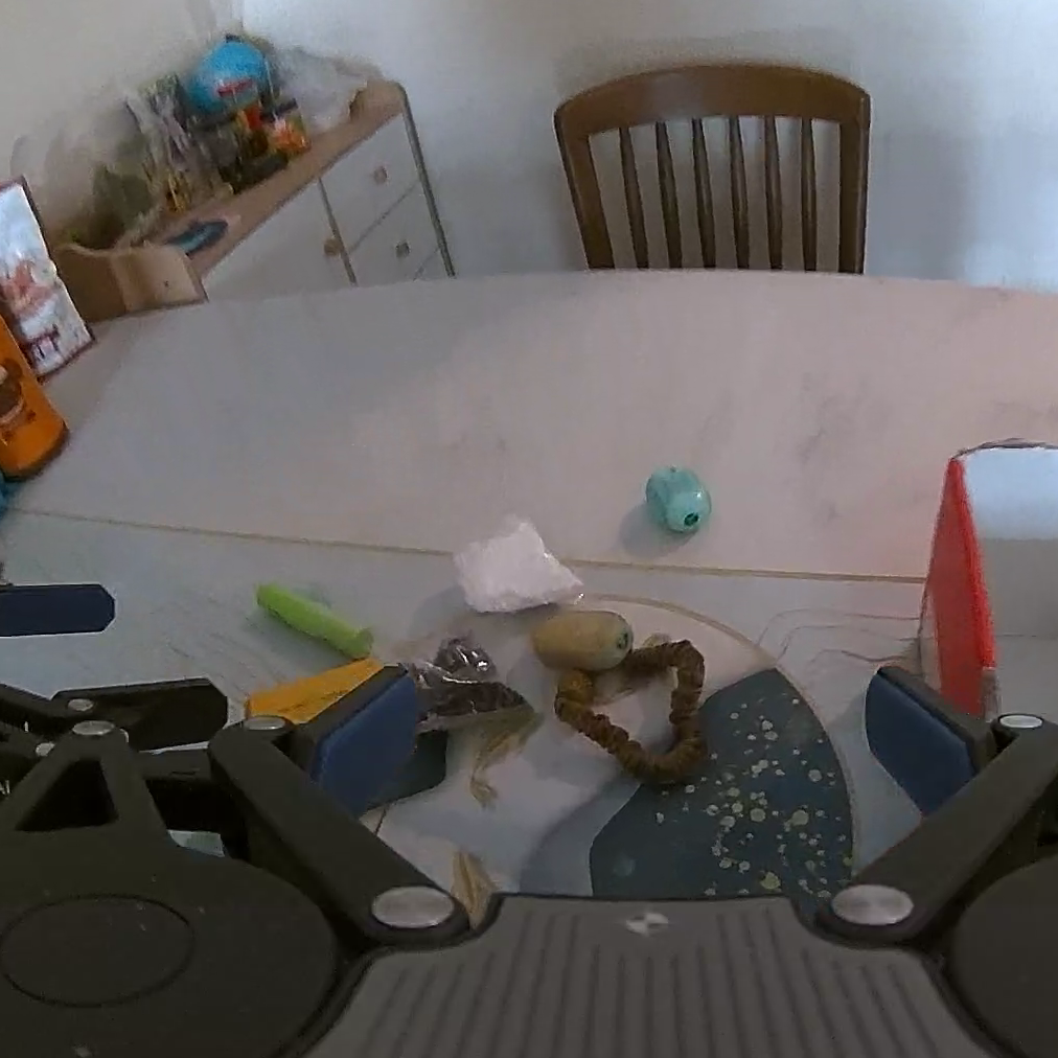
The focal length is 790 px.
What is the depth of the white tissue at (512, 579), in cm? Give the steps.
True size ≈ 4.7 cm
Edges: (470, 607), (551, 554)
Size in the image = sqrt((551 - 470)^2 + (607 - 554)^2) = 97 px
Depth = focal length * true size / size in the image = 790 * 4.7 / 97 = 38.3 cm
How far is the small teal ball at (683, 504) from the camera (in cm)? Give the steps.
True size ≈ 3.7 cm
Edges: (653, 474), (703, 525)
Size in the image = sqrt((703 - 653)^2 + (525 - 474)^2) = 71 px
Depth = focal length * true size / size in the image = 790 * 3.7 / 71 = 41.2 cm
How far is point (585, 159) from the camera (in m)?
1.073
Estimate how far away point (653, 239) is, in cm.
119.3
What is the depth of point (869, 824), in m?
0.279
